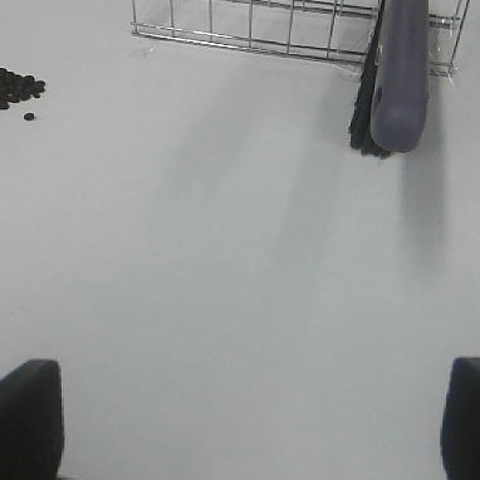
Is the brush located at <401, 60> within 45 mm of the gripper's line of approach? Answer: No.
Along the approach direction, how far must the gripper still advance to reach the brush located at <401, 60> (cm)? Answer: 25.0 cm.
